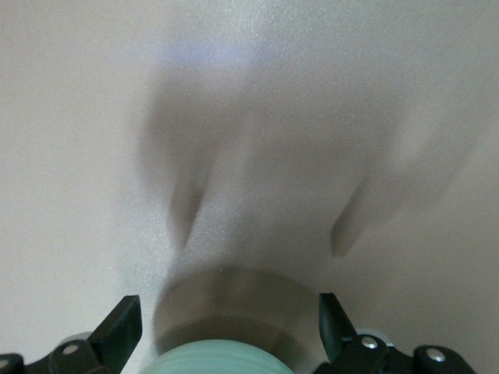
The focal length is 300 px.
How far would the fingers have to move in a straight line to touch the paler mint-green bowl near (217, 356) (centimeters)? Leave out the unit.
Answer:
3
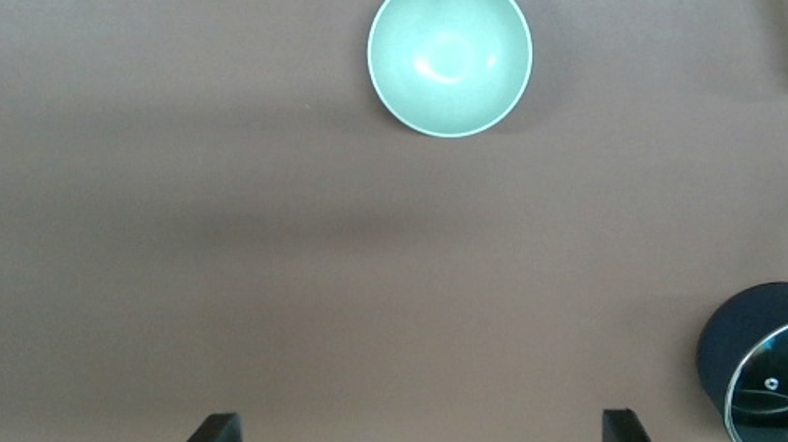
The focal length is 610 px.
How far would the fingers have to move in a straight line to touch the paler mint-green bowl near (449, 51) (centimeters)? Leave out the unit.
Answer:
43
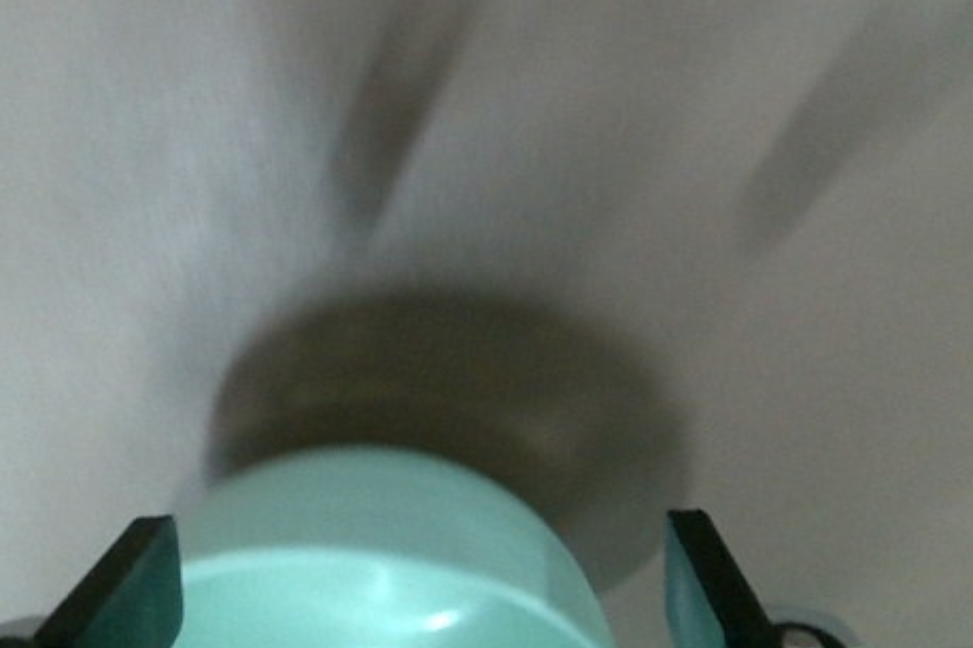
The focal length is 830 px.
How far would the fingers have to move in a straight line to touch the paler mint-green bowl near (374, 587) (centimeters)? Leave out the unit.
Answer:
8
